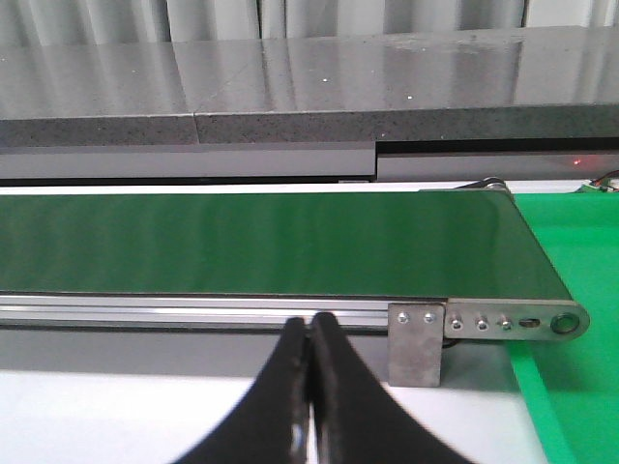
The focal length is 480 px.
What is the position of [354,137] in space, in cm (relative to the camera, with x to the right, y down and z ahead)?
(5.9, -10.2, 58.2)

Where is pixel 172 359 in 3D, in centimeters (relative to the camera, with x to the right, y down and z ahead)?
(-10.0, 10.4, 36.0)

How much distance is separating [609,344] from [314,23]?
1.018m

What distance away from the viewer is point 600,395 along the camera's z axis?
305mm

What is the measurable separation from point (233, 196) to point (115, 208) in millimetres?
104

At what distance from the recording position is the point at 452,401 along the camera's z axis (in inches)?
12.27

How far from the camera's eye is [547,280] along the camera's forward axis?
302mm

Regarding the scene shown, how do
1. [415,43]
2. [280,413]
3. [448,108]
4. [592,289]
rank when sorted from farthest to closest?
[415,43] → [448,108] → [592,289] → [280,413]

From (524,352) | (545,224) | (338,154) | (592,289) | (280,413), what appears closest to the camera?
(280,413)

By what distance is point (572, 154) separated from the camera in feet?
1.901

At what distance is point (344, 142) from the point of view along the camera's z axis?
23.33 inches

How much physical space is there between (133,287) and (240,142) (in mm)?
317

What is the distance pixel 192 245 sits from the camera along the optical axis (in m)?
0.364

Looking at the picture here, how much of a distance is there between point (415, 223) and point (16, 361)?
12.75 inches

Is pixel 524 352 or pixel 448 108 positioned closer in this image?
pixel 524 352

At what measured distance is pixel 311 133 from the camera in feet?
1.919

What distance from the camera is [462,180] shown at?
609 millimetres

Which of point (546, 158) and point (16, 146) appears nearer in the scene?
point (546, 158)

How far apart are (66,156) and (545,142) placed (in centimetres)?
61.0

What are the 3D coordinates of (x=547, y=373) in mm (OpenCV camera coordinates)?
(162, 103, 323)

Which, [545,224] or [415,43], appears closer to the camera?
[545,224]

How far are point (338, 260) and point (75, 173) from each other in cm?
47.0

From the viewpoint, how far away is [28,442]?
0.301 metres
